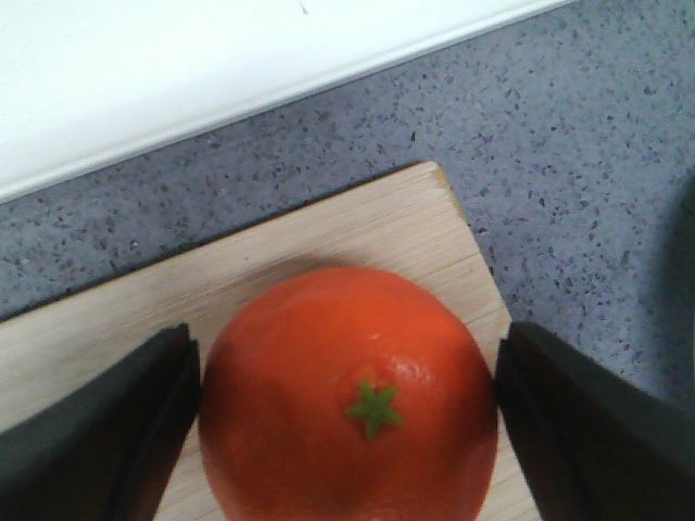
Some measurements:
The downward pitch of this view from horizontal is 77 deg.
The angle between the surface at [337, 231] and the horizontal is 2 deg.
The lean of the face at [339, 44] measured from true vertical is 85 deg.
